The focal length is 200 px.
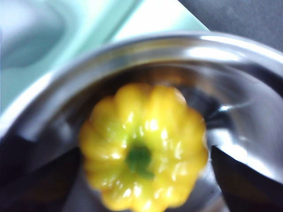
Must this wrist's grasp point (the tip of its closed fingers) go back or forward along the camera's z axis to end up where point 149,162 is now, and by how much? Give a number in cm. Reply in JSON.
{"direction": "back", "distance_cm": 2.6}

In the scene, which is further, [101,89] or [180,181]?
[101,89]

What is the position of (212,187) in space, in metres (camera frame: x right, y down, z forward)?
(0.061, 0.075, 0.182)

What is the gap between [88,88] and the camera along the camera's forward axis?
113mm

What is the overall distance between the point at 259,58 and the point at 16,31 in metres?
0.128

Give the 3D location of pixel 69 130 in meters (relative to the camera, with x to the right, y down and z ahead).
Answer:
(-0.047, 0.016, 0.125)

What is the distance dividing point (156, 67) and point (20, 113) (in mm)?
78

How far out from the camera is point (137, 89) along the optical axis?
0.337ft

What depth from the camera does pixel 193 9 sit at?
0.192 m

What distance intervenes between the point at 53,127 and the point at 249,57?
0.119 m

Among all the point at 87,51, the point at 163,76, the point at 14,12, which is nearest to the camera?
the point at 14,12

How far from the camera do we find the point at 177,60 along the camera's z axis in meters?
0.116

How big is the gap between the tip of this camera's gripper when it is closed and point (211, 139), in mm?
69

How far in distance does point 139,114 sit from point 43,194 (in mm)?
54

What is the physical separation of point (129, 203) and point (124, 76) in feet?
0.227

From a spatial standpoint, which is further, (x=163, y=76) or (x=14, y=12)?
(x=163, y=76)

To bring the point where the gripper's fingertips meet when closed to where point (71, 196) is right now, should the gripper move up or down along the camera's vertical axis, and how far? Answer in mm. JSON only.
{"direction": "down", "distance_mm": 37}

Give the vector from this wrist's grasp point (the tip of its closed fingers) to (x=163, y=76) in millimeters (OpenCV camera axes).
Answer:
(12, -49, 10)

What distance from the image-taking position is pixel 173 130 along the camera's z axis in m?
0.097

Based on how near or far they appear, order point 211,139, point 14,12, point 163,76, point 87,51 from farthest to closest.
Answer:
point 211,139 > point 163,76 > point 87,51 > point 14,12

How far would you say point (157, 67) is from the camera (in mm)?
125

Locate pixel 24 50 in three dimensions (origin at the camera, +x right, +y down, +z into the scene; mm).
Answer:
(-60, -27, 99)

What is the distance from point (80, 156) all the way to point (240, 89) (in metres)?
0.116

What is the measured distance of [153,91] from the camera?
4.07 inches

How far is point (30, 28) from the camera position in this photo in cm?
9.3

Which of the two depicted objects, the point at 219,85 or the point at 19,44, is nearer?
the point at 19,44

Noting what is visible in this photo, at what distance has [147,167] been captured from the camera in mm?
97
